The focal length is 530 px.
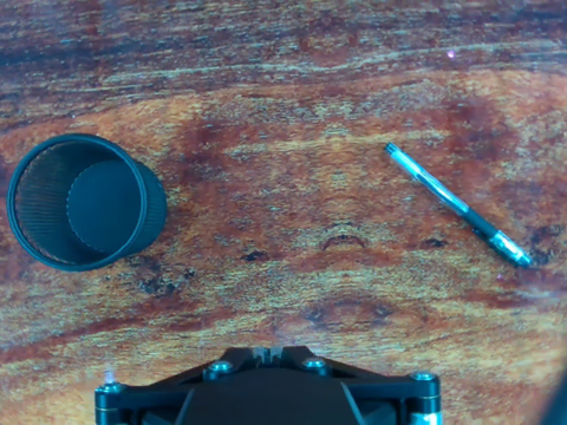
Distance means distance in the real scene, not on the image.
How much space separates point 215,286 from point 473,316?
21.7cm

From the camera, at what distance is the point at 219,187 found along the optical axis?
1.471 ft

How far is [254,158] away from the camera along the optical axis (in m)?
0.449

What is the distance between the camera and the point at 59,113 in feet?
1.463

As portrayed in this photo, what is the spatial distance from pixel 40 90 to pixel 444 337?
39.7 centimetres

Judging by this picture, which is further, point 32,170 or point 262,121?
point 262,121

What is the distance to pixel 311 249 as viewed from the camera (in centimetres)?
44.9

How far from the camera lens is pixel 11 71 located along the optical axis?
446 millimetres

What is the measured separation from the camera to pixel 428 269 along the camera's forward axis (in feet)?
1.479

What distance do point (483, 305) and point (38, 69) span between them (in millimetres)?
422

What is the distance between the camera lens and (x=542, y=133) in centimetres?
45.4

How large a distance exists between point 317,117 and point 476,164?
0.456 feet

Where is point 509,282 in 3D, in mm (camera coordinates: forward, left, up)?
(451, -189, -59)

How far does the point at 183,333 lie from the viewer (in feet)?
1.457

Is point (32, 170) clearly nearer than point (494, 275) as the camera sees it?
Yes

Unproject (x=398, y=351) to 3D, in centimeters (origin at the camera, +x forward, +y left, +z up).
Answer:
(44.9, -9.7, -11.6)

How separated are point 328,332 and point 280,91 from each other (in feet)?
0.678

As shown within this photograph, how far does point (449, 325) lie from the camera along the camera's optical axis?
0.450 metres

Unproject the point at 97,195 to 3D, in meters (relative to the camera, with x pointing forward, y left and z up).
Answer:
(0.445, 0.156, 0.014)
